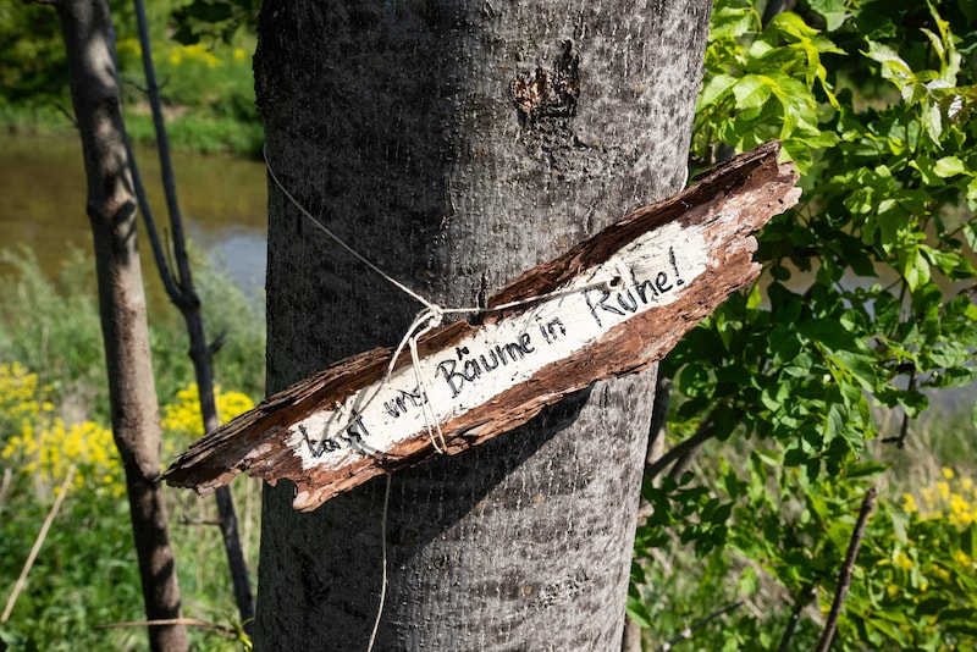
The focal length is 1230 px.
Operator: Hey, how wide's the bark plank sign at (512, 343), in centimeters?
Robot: 7.8 cm
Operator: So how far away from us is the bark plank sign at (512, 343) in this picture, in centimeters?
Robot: 81.7 cm
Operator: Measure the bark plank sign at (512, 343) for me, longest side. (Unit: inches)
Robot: 17.7 in
